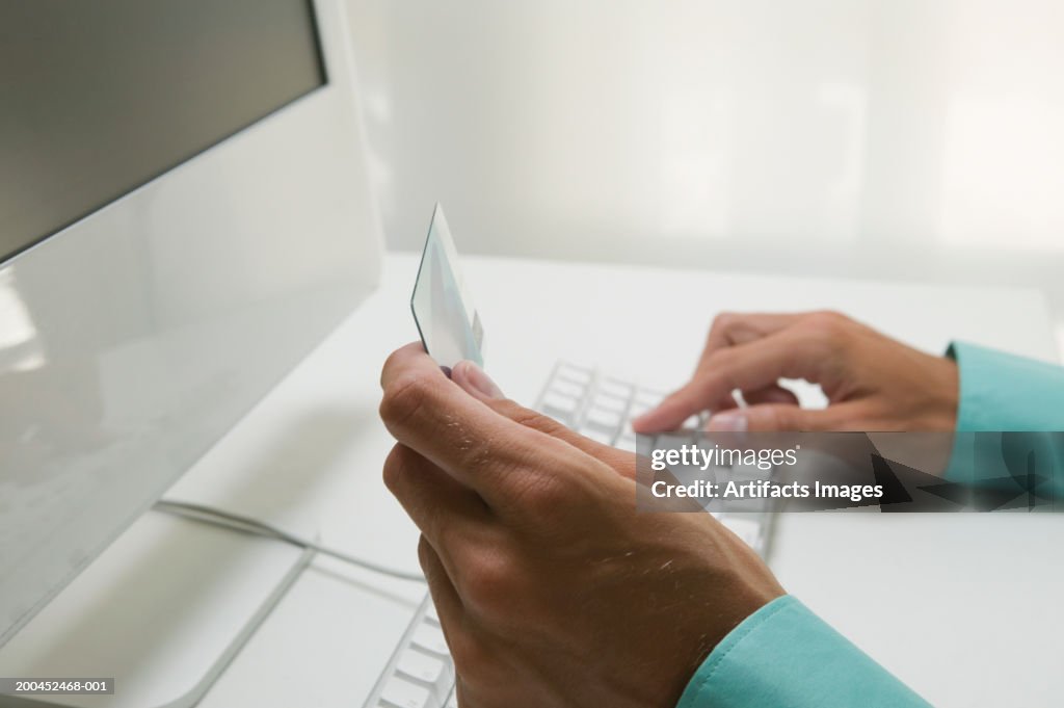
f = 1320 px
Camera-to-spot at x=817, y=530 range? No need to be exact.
24 inches
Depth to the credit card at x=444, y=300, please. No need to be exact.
21 inches
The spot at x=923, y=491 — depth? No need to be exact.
25 inches
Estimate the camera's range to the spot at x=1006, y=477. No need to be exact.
25 inches
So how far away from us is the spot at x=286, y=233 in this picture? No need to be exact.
25 inches
